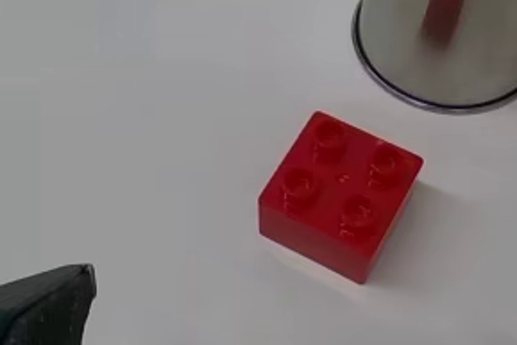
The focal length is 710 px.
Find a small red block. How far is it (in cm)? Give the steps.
Pixel: (342, 197)
Opposite edges: (304, 257), (367, 132)
Span in pixels = √((367 − 304)² + (257 − 132)²) = 140 px
Real span ≈ 3.6 cm
Distance from the camera = focal length × real span ÷ span in pixels = 710 × 3.6 ÷ 140 = 18.3 cm
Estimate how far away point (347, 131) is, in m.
0.183
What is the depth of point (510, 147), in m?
0.210
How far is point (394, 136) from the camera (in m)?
0.213
